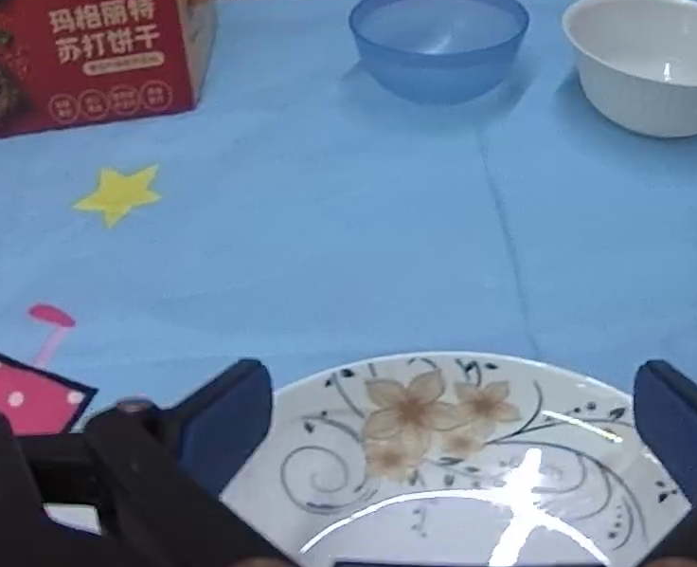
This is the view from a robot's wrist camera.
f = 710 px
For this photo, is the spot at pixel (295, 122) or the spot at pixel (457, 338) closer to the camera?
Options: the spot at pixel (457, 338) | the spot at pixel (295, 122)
the spot at pixel (457, 338)

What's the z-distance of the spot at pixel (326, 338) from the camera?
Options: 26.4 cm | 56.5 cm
26.4 cm

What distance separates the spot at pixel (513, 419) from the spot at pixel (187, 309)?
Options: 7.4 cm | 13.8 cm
13.8 cm

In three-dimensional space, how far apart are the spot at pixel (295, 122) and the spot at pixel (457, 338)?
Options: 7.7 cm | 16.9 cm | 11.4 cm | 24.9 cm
16.9 cm

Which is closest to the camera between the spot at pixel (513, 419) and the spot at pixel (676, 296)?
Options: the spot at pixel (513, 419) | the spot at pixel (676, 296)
the spot at pixel (513, 419)

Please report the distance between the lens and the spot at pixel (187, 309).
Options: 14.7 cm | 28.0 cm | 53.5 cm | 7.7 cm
28.0 cm

